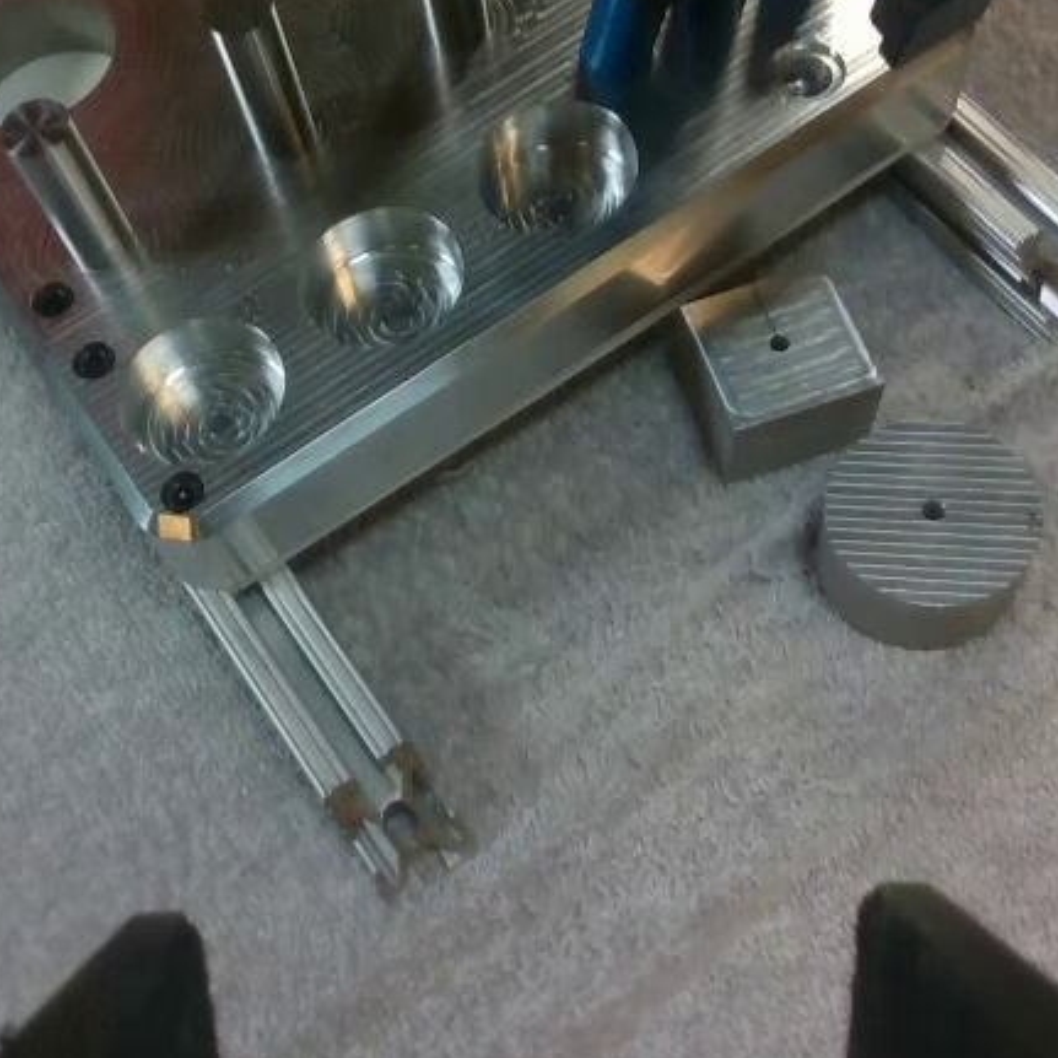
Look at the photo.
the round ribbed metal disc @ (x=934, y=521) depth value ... 35 centimeters.
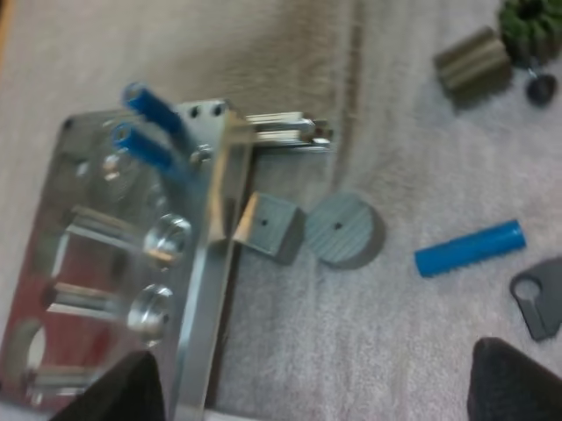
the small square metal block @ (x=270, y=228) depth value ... 38 centimeters.
